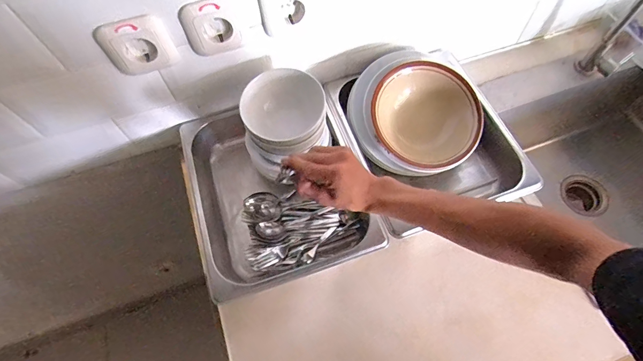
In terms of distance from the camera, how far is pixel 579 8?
74.8 centimetres

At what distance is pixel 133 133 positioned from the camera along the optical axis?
61.0cm

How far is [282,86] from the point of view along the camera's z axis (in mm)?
537

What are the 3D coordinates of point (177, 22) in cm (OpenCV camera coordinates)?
(-18.8, -20.8, 46.8)

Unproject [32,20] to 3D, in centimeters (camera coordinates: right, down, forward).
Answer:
(-33.1, -18.4, 41.6)

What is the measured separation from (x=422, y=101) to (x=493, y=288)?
319 mm

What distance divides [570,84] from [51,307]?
5.635 feet

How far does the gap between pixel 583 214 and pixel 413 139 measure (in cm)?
62.7

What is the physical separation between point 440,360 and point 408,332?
0.188 feet

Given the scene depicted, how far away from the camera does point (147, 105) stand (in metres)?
0.572

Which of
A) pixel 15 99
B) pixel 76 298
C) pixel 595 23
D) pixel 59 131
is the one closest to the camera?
pixel 15 99

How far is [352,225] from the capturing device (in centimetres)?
57.7

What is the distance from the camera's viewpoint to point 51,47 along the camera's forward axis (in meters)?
0.448

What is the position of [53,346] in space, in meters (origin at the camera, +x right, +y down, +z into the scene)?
(-1.083, 0.673, 1.430)

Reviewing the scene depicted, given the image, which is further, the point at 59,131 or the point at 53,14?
the point at 59,131

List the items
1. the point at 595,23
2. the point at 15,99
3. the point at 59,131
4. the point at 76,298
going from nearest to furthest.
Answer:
the point at 15,99, the point at 59,131, the point at 595,23, the point at 76,298

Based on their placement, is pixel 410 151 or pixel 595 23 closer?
pixel 410 151

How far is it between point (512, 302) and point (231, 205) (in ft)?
1.571

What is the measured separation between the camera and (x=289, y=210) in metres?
0.595

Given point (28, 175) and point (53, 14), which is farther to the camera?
point (28, 175)

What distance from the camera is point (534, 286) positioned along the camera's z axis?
504 mm

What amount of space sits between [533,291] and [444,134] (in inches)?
10.94

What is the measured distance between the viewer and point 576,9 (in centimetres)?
74.6
